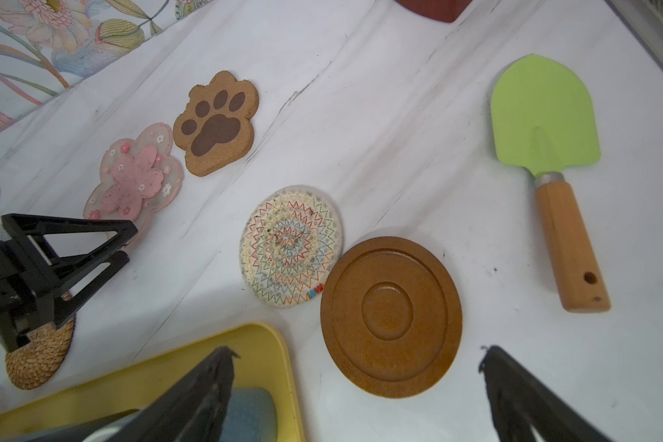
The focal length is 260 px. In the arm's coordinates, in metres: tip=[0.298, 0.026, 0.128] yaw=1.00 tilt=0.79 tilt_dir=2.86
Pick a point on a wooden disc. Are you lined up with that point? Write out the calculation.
Wooden disc: pixel (390, 316)
Spot straight below the gripper: (392, 326)
Gap right in the picture ≈ -0.001 m
Gap up in the picture ≈ 0.007 m
Picture right, in the arm's axes = (cos(yaw), sin(yaw)) = (cos(1.00), sin(1.00)) = (0.540, 0.841)
Picture up, in the arm's axes = (-sin(yaw), cos(yaw)) = (-0.841, 0.540)
Move = gap right × picture right + gap up × picture up = -0.001 × (0.540, 0.841) + 0.007 × (-0.841, 0.540) = (-0.006, 0.003) m
Target = tip + move = (0.298, 0.026) + (-0.006, 0.003) = (0.292, 0.029) m
Distance to move = √((-0.006)² + 0.003²) = 0.007 m
Lined up (within 0.02 m)? 0.007 < 0.02, so yes
